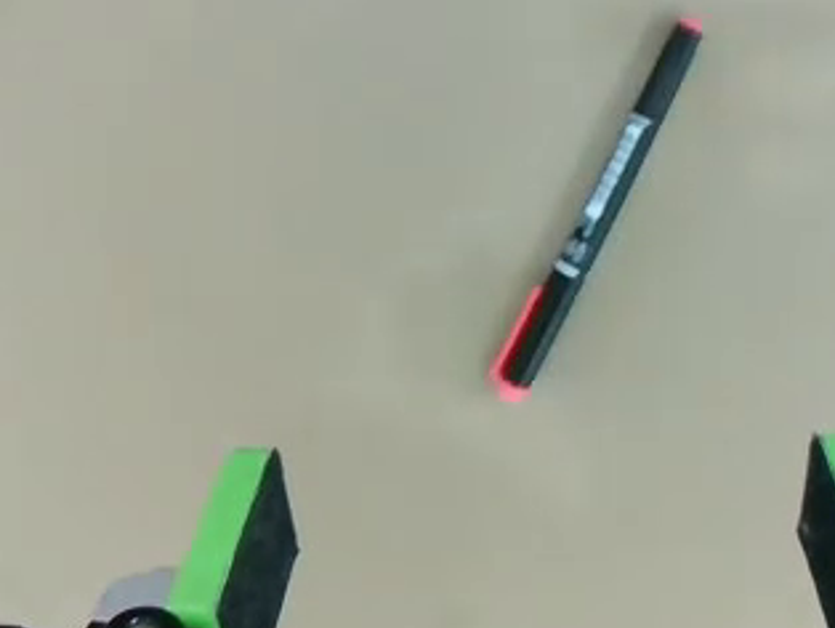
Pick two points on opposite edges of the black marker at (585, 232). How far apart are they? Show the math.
True size ≈ 13.5 cm
Edge pixels: (501, 395), (696, 22)
Apparent size = √((696 - 501)² + (395 - 22)²) = 421 px
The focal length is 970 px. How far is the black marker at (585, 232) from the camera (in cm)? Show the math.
Distance from the camera = focal length × true size / apparent size = 970 × 13.5 / 421 = 31.1 cm
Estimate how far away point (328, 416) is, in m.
0.32
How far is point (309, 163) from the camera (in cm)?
30.0
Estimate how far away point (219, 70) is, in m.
0.29
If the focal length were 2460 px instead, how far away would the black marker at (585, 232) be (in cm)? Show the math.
Distance from the camera = focal length × true size / apparent size = 2460 × 13.5 / 421 = 78.9 cm
